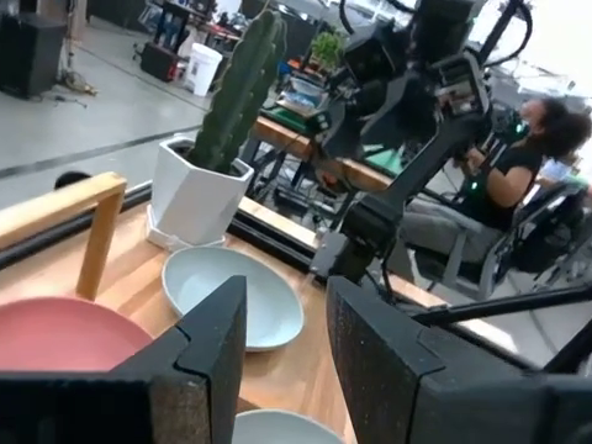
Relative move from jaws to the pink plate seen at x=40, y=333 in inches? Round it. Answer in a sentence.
Expressed in the hand's own frame, the displacement to the pink plate is 8 inches to the left, 6 inches down and 7 inches forward.
